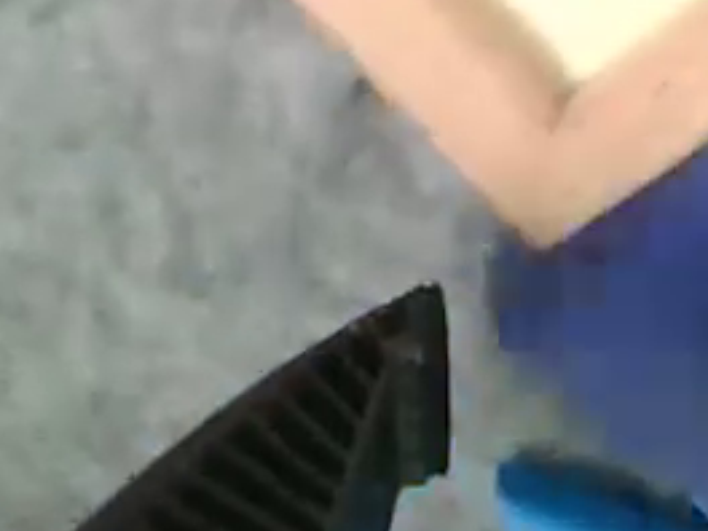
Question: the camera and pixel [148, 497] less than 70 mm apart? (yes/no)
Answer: No.

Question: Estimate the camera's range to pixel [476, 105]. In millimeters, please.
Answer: 114 mm.

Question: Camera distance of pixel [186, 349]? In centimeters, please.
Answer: 14.5 cm.

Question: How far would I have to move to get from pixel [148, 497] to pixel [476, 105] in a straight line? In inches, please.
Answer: 1.7 in.

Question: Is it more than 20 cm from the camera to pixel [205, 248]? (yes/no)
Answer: No.

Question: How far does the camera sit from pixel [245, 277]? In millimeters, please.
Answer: 139 mm.

